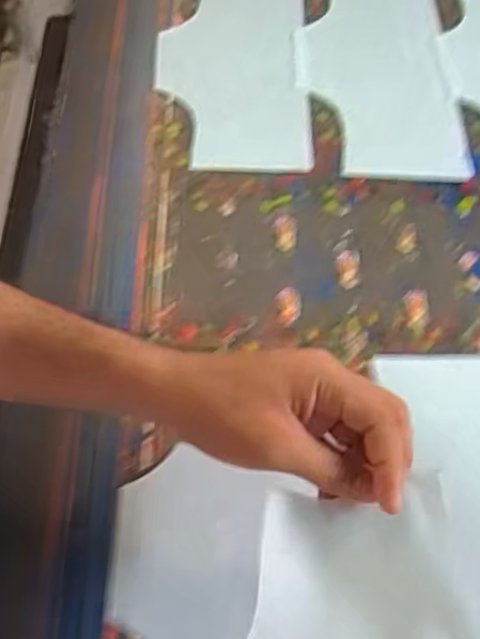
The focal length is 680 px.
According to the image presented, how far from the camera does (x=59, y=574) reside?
44.8 centimetres

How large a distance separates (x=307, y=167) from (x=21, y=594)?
1.414 ft

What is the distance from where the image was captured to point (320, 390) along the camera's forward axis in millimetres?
352

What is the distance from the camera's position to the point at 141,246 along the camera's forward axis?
58.0 cm

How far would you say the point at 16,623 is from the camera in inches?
16.93

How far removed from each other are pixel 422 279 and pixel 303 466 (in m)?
0.279

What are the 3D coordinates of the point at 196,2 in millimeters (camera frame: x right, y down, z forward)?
(-51, -339, 755)

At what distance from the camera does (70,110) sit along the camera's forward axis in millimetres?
675

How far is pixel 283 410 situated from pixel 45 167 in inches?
16.77

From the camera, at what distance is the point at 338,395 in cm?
35.2

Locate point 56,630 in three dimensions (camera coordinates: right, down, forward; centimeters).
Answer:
(-12.3, 20.7, 42.8)

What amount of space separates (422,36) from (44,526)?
61.3cm

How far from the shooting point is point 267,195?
0.615 m

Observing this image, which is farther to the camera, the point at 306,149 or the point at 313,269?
the point at 306,149

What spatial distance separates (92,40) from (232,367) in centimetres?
53.0

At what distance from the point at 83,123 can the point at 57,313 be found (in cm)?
35.3

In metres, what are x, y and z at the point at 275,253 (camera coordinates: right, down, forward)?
(0.027, -0.054, 0.580)

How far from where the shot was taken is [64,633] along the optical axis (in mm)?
427

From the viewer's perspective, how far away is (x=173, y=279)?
56.0 centimetres
